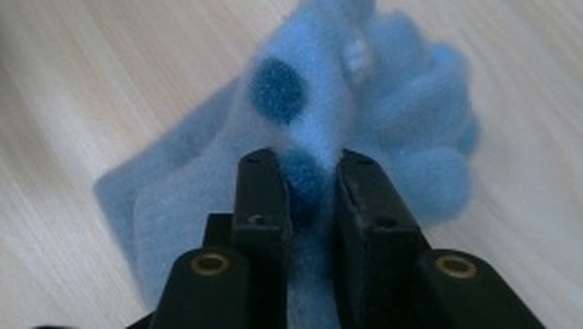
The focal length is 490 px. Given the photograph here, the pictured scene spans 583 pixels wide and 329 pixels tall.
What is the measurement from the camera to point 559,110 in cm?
17.9

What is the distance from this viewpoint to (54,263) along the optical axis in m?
0.171

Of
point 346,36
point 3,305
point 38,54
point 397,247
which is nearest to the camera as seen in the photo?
point 397,247

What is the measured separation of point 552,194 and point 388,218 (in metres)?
0.122

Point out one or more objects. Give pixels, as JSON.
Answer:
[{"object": "light blue knitted glove", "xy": [363, 96]}]

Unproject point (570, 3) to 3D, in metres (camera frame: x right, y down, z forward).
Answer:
(0.105, -0.061, 0.187)

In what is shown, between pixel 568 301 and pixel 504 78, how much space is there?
0.258 feet

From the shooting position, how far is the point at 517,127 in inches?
6.99

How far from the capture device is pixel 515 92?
0.180 meters

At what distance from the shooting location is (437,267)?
0.069m

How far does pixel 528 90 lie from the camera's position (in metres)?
0.181

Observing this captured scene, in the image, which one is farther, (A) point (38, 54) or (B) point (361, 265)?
(A) point (38, 54)

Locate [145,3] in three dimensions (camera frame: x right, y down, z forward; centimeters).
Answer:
(-6.0, -6.7, 19.4)

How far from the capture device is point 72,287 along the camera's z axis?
169 millimetres

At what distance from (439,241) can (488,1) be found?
9.4 cm

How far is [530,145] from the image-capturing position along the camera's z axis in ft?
0.578

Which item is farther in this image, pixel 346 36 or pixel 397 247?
pixel 346 36
